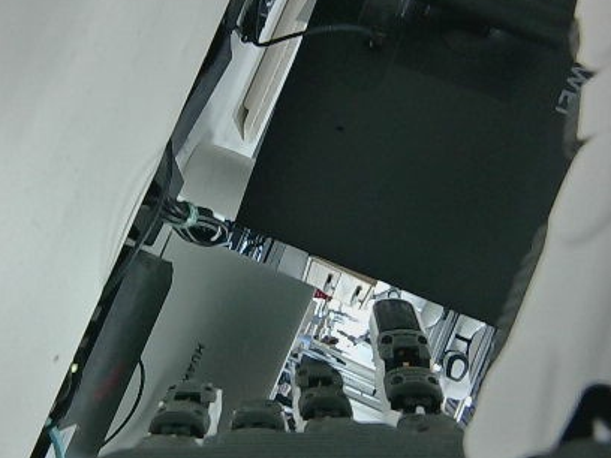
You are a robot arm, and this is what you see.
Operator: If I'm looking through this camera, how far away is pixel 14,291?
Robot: I'd estimate 370 mm.
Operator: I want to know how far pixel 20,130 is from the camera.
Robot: 314 mm or so.
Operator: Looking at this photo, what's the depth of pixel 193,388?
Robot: Estimated at 187 mm.
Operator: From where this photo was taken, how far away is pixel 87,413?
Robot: It's about 670 mm away.
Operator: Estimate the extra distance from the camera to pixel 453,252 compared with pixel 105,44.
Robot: Pixel 453,252 sits 329 mm further back.
